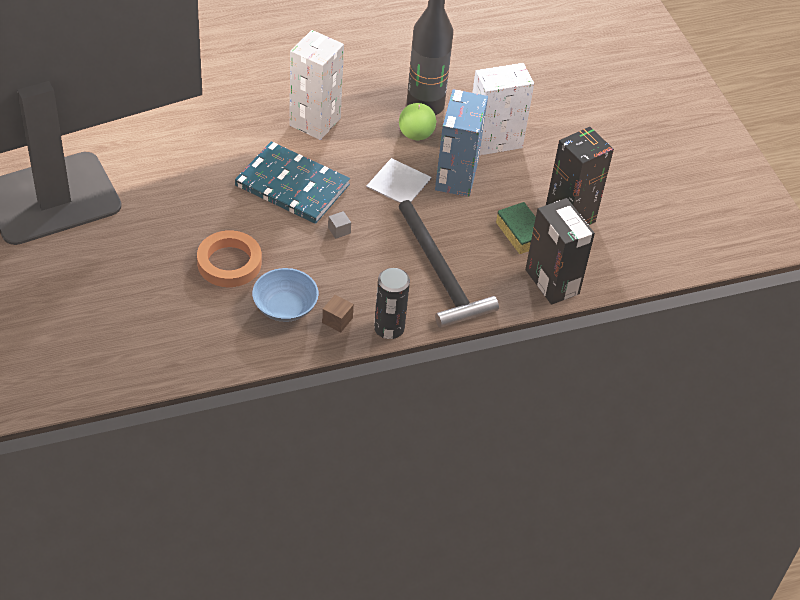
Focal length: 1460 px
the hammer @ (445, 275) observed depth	2.6 m.
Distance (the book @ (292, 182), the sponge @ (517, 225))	0.4 m.
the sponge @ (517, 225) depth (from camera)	2.6 m.
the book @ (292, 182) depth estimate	2.7 m.
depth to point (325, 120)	2.8 m.
